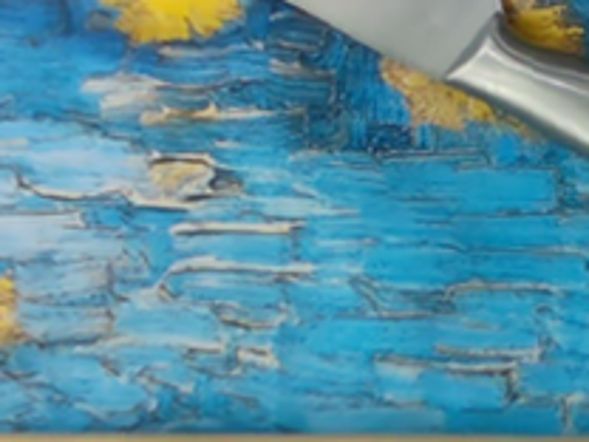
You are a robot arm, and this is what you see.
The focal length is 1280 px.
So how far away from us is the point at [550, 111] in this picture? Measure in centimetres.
40.3 centimetres

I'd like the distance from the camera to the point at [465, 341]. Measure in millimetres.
416 millimetres

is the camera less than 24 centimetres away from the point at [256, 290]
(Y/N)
N

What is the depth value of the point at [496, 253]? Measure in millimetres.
416 millimetres

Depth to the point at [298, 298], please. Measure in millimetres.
428 millimetres

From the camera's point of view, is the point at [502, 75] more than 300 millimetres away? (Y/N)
Y

